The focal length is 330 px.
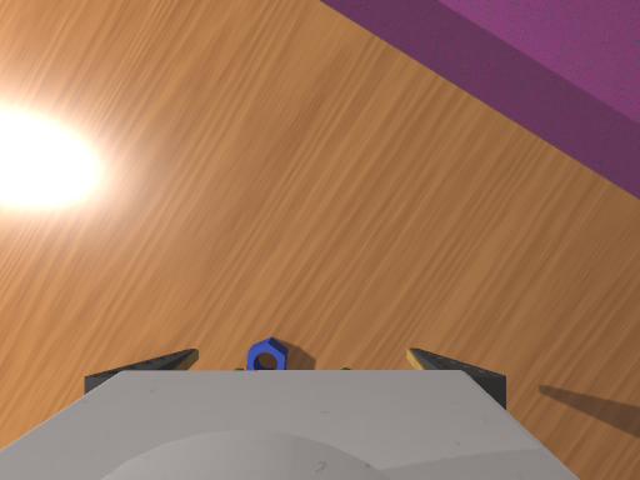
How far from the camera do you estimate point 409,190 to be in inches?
11.09

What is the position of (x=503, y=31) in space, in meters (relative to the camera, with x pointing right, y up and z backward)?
(0.509, 0.578, -0.907)

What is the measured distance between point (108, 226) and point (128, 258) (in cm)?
3.4

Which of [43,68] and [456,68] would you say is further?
[456,68]

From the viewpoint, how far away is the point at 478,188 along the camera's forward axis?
27.8 centimetres

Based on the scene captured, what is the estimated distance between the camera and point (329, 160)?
0.28m

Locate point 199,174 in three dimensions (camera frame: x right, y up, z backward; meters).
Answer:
(-0.108, 0.059, -0.292)

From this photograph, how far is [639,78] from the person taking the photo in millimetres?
890

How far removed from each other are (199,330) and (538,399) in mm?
302

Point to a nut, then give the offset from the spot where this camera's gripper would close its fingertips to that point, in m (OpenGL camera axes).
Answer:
(266,346), offset (-0.037, -0.036, -0.120)

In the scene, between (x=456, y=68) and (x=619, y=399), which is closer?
(x=619, y=399)

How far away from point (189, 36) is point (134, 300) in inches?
9.52

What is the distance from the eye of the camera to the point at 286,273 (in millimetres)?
290

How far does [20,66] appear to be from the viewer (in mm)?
299

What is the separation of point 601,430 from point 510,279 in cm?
15.0

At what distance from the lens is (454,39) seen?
0.92m

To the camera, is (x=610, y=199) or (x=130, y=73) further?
(x=130, y=73)

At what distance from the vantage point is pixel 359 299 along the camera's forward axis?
0.29 meters
